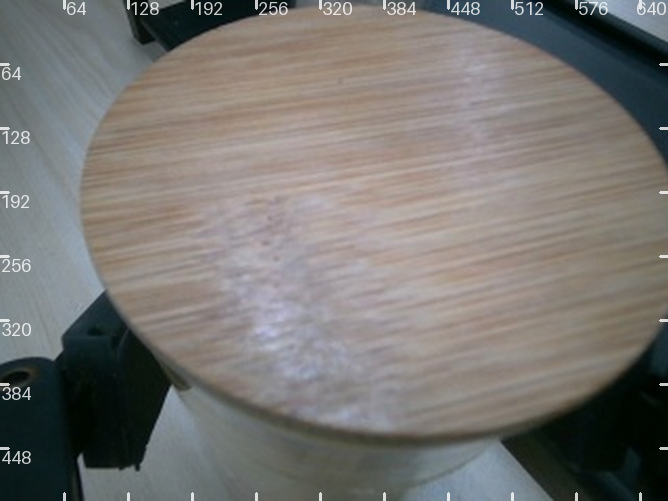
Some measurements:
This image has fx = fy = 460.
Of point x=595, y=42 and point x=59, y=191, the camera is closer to point x=59, y=191.
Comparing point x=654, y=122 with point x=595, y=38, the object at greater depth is point x=595, y=38.
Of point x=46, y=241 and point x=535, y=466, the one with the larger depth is point x=46, y=241.
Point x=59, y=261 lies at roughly 6.1 in from the camera.
